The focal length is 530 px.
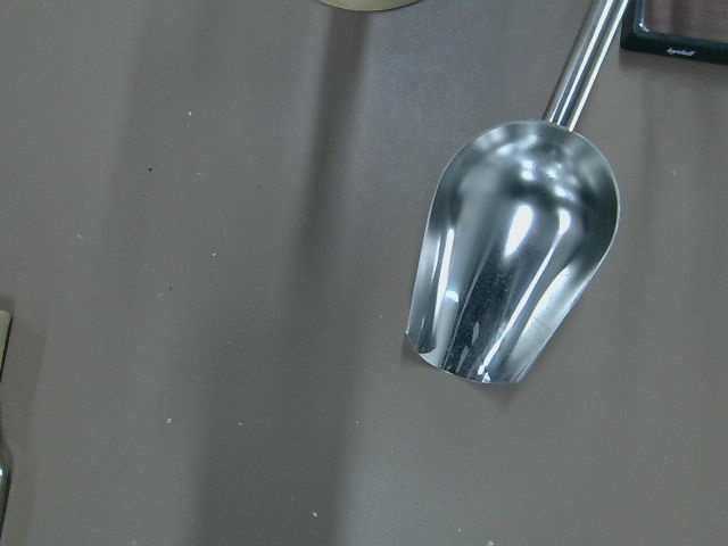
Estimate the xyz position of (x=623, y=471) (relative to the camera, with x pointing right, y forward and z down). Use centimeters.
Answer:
(15.1, 30.8, 11.7)

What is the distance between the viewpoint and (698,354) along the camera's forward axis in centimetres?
31.2

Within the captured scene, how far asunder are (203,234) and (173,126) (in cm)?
7.3

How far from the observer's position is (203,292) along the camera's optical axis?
1.065 feet

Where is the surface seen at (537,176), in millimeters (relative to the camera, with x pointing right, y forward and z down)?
(94, 287, -52)

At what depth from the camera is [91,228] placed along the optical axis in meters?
0.33

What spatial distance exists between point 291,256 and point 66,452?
0.593 feet

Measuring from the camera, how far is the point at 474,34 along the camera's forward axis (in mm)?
334

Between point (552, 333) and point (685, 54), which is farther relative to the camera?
point (685, 54)

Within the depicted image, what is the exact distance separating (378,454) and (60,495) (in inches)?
7.61

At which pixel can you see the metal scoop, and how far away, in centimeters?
(518, 262), 29.1 centimeters

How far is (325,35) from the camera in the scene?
0.34 metres

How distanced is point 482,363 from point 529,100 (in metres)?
0.17

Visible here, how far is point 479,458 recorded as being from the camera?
31.1cm

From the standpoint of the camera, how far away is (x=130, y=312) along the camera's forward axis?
1.066 ft

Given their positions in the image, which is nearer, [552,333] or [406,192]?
[552,333]

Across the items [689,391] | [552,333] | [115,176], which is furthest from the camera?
[115,176]

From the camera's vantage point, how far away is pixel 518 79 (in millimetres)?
331
